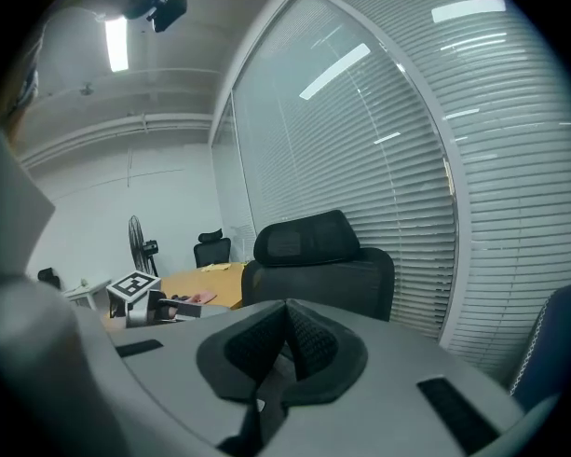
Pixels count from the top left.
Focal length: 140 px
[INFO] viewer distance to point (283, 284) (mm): 447
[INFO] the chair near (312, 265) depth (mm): 437
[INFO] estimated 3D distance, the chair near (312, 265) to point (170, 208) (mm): 2085
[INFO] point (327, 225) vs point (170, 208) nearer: point (327, 225)
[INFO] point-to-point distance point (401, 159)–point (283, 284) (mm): 511
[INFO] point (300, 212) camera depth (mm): 633
